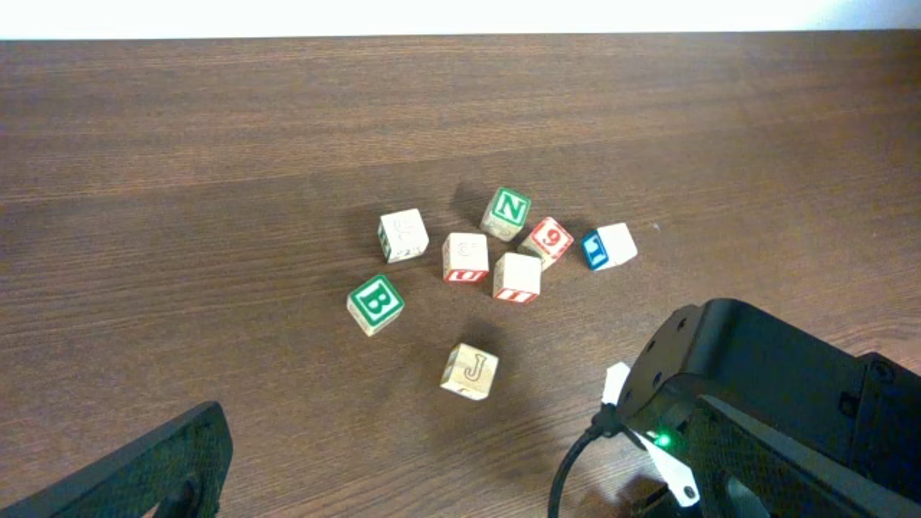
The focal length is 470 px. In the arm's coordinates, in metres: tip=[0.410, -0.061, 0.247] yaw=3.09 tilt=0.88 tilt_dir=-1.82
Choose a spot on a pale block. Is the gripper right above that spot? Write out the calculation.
Pale block: pixel (468, 374)
Where the gripper would land: (373, 449)
Error right in the image ≈ 0.061 m
Error up in the image ≈ 0.050 m
Image right, in the arm's axes = (cos(yaw), sin(yaw)) = (cos(3.09), sin(3.09)) = (-0.999, 0.052)
Image up, in the arm's axes = (-sin(yaw), cos(yaw)) = (-0.052, -0.999)
Move = error right × image right + error up × image up = 0.061 × (-0.999, 0.052) + 0.050 × (-0.052, -0.999) = (-0.064, -0.047) m
Goal = tip + move = (0.410, -0.061) + (-0.064, -0.047) = (0.346, -0.108) m
Length of the move = √((-0.064)² + (-0.047)²) = 0.079 m
Lined up (within 0.02 m)? 0.079 ≥ 0.02, so no
